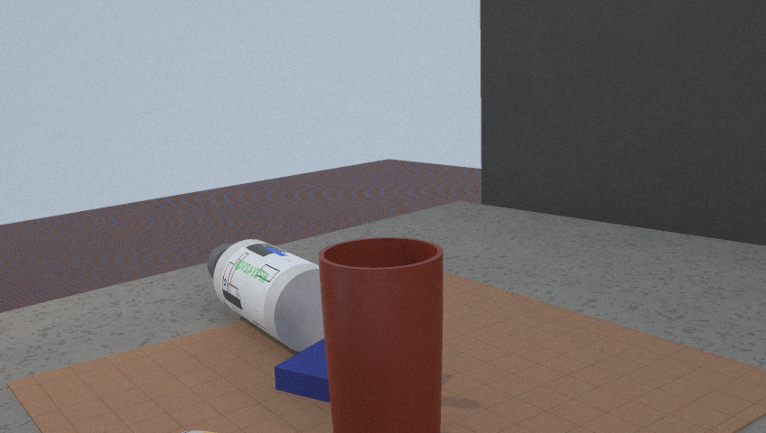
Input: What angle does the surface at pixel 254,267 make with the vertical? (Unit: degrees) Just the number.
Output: 50
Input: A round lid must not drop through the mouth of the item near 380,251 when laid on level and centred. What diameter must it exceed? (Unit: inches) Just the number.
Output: 2.0
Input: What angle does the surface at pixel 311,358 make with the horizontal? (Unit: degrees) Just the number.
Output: 0
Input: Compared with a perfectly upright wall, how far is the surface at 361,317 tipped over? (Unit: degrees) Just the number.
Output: 1
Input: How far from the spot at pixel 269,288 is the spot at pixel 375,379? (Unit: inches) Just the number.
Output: 6.5
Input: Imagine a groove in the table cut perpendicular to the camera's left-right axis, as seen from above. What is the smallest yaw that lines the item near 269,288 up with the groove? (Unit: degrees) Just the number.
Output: 33
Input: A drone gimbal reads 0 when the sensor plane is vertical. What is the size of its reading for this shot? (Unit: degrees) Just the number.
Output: 12
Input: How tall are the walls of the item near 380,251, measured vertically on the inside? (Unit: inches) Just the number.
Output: 3.5
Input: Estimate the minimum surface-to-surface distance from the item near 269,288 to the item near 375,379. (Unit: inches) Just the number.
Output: 4.0
